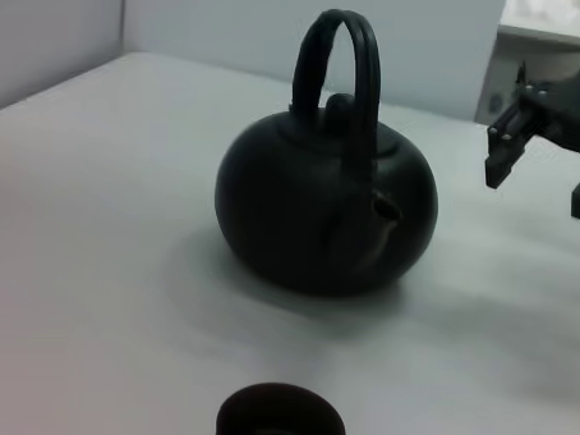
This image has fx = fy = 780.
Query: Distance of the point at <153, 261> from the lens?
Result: 0.466 meters
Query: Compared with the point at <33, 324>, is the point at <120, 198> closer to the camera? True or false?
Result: false
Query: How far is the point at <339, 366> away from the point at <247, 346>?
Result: 0.048 meters
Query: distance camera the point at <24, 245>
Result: 0.463 meters
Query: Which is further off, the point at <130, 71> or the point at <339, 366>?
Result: the point at <130, 71>
